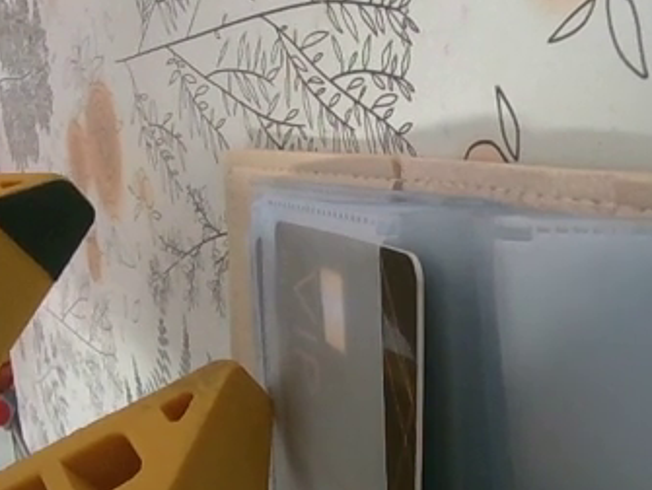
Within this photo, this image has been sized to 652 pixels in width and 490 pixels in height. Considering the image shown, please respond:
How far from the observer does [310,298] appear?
0.463ft

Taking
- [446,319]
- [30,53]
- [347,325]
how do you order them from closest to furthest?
1. [446,319]
2. [347,325]
3. [30,53]

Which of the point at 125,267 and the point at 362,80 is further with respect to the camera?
the point at 125,267

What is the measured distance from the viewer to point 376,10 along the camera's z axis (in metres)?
0.117

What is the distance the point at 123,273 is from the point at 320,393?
0.148 meters

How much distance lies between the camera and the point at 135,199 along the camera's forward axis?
0.246m

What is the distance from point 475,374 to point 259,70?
8.1cm

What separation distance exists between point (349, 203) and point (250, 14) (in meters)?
0.051

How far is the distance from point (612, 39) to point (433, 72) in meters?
0.032

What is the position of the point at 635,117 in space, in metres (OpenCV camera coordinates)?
(0.032, -0.013, 0.077)

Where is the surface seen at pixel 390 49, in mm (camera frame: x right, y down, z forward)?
(10, -29, 115)

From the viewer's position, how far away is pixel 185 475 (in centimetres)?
11.5

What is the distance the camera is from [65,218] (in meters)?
0.209

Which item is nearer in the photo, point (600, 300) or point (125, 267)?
point (600, 300)

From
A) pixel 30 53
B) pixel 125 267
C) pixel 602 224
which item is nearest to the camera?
pixel 602 224

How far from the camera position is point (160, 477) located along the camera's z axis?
0.371 feet

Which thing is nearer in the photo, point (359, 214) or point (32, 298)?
point (359, 214)

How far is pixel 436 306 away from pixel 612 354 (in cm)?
3.0

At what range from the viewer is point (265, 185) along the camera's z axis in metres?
0.158

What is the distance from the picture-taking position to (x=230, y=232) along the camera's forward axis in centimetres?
17.9

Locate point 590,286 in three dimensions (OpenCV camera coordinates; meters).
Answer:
(0.030, 0.005, 0.084)

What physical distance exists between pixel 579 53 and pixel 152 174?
162 mm

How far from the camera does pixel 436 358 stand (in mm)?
109
